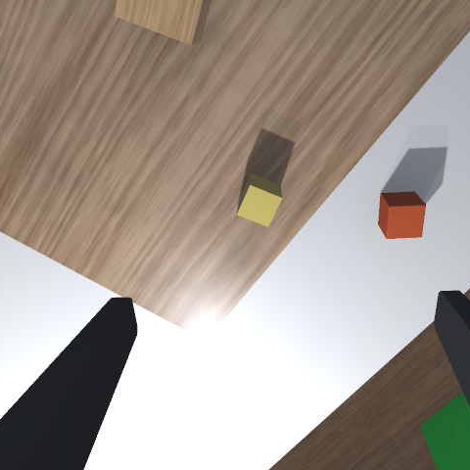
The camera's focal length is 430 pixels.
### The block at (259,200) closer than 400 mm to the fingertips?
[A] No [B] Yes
[B]

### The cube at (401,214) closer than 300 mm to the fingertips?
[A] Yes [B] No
[A]

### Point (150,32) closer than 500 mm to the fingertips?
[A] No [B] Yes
[B]

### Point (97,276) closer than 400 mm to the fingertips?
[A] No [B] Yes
[B]

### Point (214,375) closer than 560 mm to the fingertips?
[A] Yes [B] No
[A]

